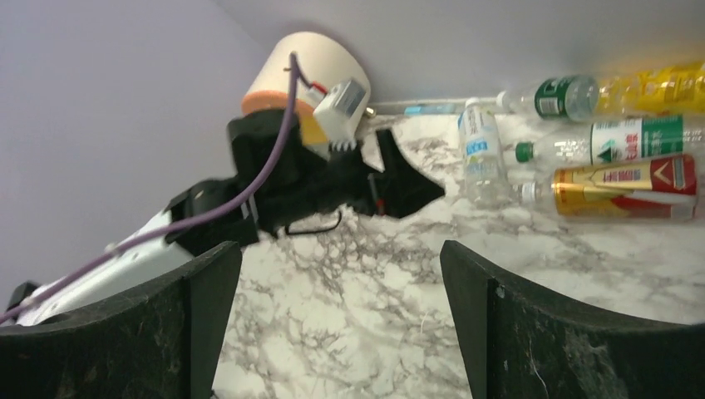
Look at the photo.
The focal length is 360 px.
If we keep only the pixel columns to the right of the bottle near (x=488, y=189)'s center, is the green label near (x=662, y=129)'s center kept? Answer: yes
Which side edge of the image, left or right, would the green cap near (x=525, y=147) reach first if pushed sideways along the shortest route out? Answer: right
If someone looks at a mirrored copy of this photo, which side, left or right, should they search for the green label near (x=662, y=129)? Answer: left
